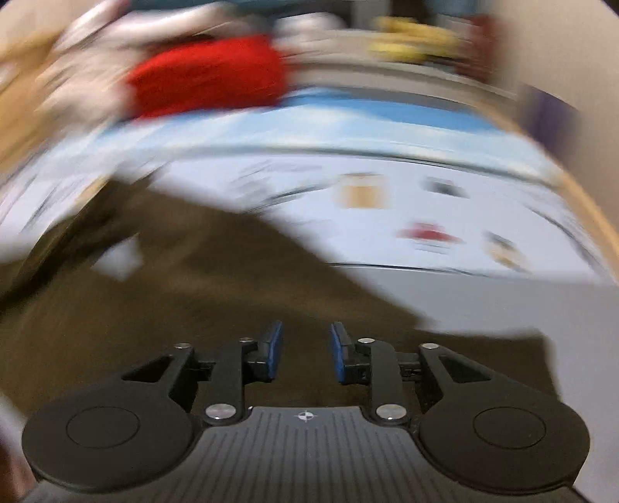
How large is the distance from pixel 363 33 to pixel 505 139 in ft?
4.96

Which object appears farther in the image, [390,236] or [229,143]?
[229,143]

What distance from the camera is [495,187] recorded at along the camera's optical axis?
20.45 inches

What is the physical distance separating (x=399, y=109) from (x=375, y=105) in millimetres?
87

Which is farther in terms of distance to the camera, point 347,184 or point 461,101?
point 461,101

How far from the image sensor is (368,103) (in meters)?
0.92

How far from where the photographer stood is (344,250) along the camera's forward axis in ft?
1.26

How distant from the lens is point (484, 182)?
20.90 inches

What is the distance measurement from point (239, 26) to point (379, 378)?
1.15 meters

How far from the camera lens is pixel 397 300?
32.0cm

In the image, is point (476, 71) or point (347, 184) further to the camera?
point (476, 71)

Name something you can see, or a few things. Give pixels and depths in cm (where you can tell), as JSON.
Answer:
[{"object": "pants", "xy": [185, 302]}, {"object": "red folded blanket", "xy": [209, 83], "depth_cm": 73.3}]

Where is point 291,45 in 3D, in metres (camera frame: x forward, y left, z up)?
(1.081, 0.077, 1.002)

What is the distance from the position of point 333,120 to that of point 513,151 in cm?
53.0

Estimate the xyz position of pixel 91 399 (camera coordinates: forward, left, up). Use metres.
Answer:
(0.050, 0.053, -0.034)

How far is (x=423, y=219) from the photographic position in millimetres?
432

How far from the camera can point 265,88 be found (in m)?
0.76

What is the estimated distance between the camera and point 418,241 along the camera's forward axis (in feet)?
1.29
